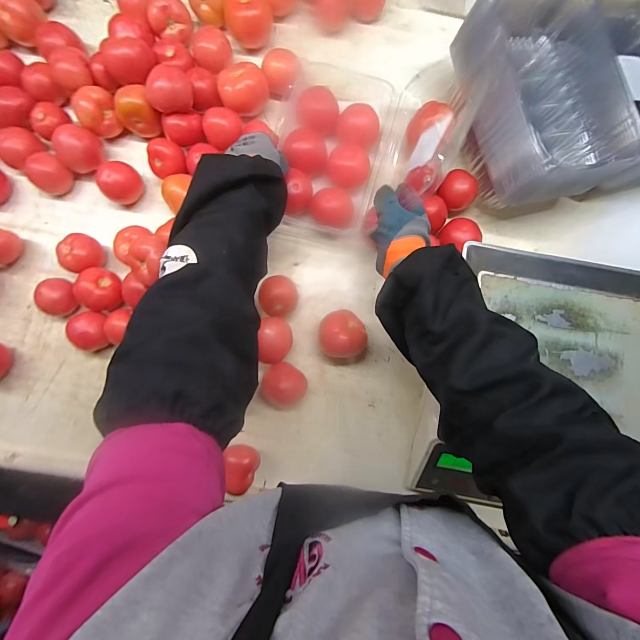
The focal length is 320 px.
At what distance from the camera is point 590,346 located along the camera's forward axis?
427 millimetres

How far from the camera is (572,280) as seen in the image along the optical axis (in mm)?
433

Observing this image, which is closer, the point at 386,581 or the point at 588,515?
the point at 386,581

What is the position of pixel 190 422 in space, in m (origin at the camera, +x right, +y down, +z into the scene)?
(-0.095, 0.075, 0.238)

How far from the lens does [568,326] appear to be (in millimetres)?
429

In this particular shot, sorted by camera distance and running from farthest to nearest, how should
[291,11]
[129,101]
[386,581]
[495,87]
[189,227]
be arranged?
[291,11] > [129,101] > [495,87] > [189,227] > [386,581]

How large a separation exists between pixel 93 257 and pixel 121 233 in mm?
61

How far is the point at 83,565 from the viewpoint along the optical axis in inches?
6.36

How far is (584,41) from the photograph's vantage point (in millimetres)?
483

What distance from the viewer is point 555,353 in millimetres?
429

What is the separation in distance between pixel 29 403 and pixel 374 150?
27.68 inches

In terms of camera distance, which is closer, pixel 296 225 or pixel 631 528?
pixel 631 528

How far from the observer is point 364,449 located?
528 millimetres

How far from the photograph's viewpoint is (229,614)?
161 millimetres

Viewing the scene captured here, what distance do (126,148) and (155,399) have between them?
21.35 inches

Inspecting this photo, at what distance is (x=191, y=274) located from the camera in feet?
0.987

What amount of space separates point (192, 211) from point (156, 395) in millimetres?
213

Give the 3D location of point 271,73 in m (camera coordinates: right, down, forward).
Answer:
(-0.080, -0.406, 0.532)

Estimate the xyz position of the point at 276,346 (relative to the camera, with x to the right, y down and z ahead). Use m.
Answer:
(-0.065, 0.039, 0.475)

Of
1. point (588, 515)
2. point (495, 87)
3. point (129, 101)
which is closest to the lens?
point (588, 515)

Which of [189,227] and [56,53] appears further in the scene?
[56,53]

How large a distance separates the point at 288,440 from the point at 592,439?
0.394 meters

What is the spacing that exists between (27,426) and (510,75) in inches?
34.73
